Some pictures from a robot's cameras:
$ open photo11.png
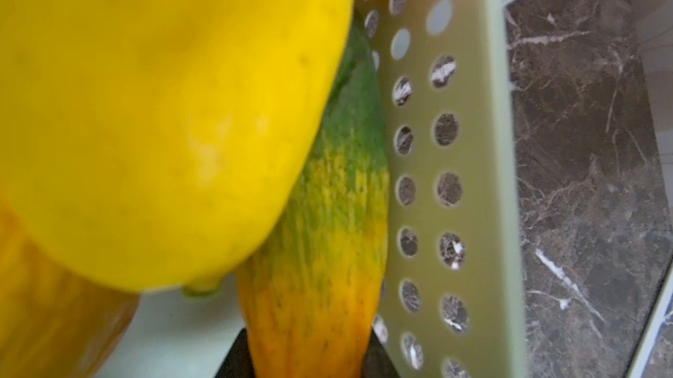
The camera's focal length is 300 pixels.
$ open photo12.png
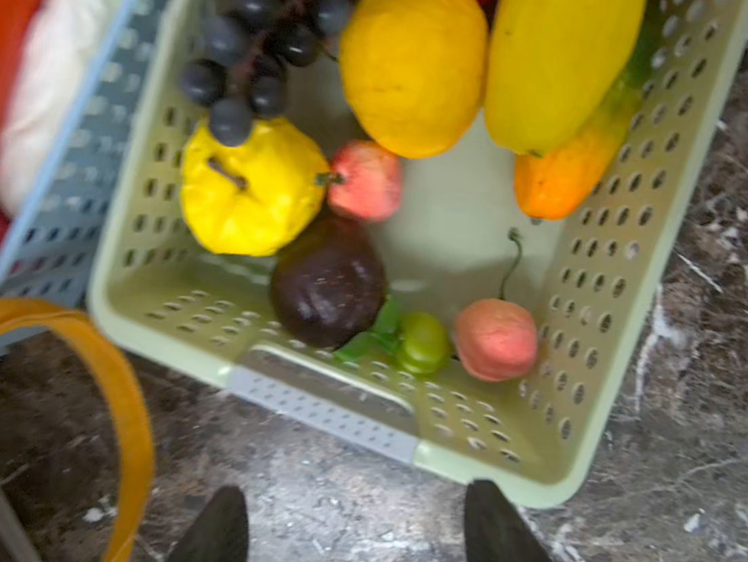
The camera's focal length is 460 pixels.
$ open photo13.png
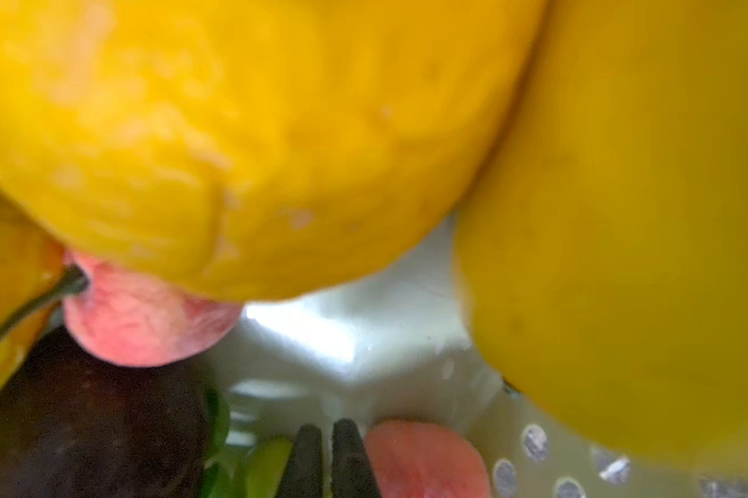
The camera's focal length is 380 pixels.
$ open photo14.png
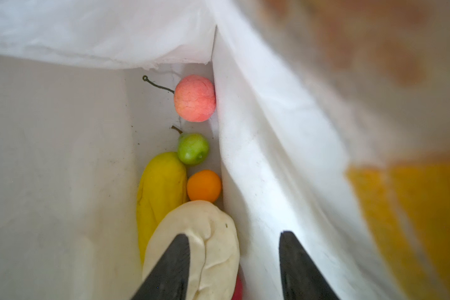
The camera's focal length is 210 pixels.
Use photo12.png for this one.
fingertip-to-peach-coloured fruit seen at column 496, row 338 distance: 142 millimeters
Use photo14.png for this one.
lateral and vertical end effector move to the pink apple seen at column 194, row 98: 33 millimeters to the left, then 23 millimeters up
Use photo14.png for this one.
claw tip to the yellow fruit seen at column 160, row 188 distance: 114 millimeters
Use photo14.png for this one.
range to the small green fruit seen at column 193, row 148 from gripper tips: 113 millimeters
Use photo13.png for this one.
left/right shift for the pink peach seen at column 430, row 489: 30 millimeters to the right
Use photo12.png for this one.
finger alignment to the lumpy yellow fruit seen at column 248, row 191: 45 millimeters to the left, then 18 millimeters up
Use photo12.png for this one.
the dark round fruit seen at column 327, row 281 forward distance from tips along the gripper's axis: 114 millimeters
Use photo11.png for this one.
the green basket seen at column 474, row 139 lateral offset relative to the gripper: 42 millimeters to the right
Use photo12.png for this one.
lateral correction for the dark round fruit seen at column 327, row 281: 11 millimeters to the left
